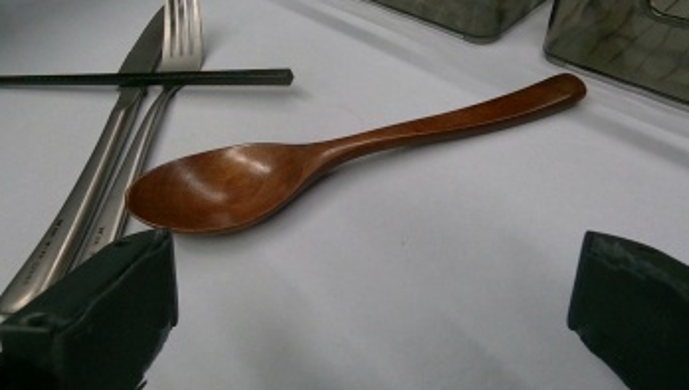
Is the spot at pixel (56, 139) more than 50 cm from where the picture was taken?

Nope

What is the distance between the camera and the spot at pixel (493, 204), in centimeters?

15.0

please estimate depth for the spot at pixel (208, 92)
Measure in centimeters.

21.8

